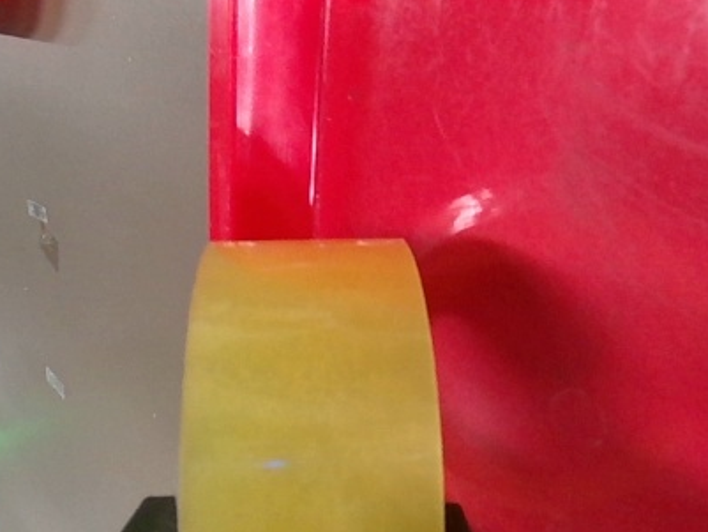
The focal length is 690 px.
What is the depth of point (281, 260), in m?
0.157
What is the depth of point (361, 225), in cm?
22.8
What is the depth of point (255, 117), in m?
0.221
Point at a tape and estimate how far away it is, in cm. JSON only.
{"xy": [315, 442], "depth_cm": 12.7}
